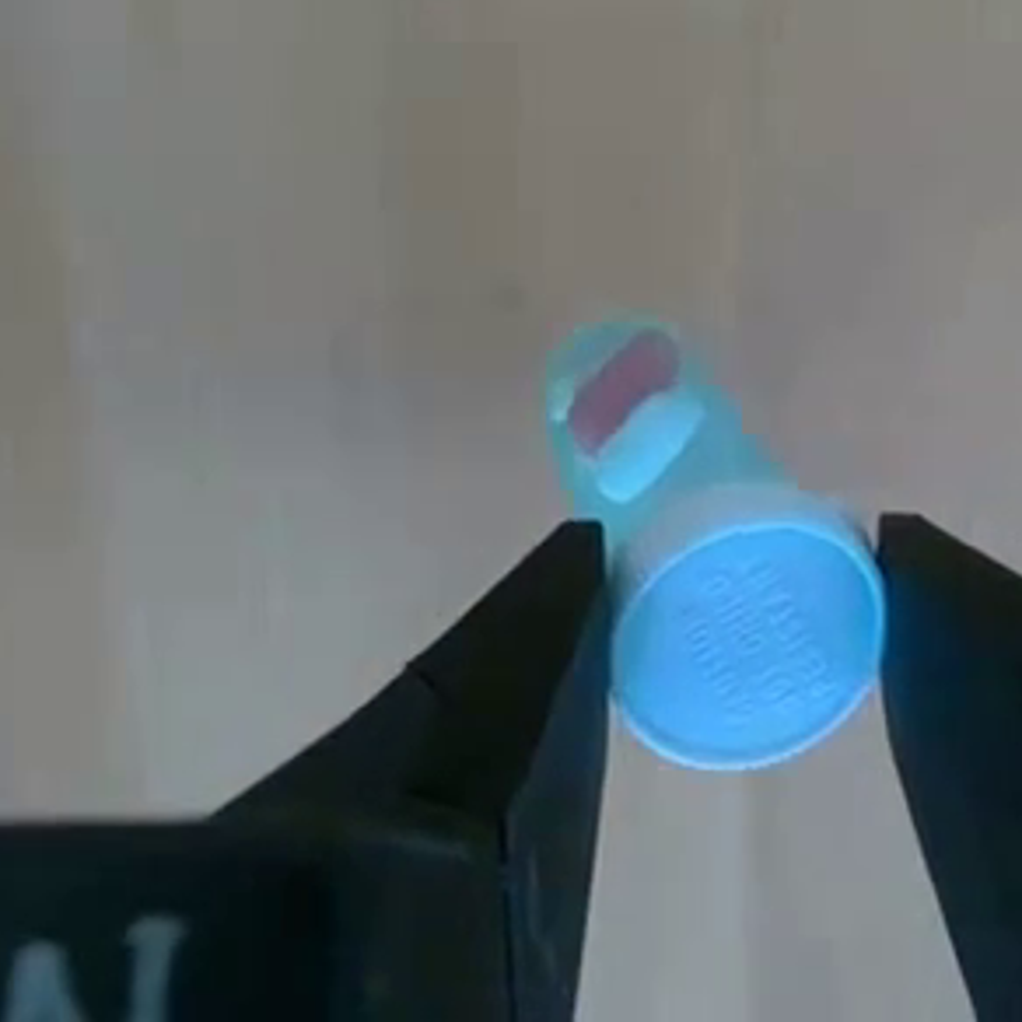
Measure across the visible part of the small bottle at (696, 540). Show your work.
Actual size: about 1.9 cm
Opposite edges: (609, 563), (830, 507)
Size in pixels = sqrt((830 - 609)^2 + (563 - 507)^2) = 228 px
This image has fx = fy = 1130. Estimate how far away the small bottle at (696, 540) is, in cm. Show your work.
Distance from the camera = focal length * actual size / size in pixels = 1130 * 1.9 / 228 = 9.4 cm
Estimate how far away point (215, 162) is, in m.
0.151
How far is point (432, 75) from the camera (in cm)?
15.3
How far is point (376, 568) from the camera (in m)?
0.168
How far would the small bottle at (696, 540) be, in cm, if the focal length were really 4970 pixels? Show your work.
Distance from the camera = focal length * actual size / size in pixels = 4970 * 1.9 / 228 = 41.4 cm
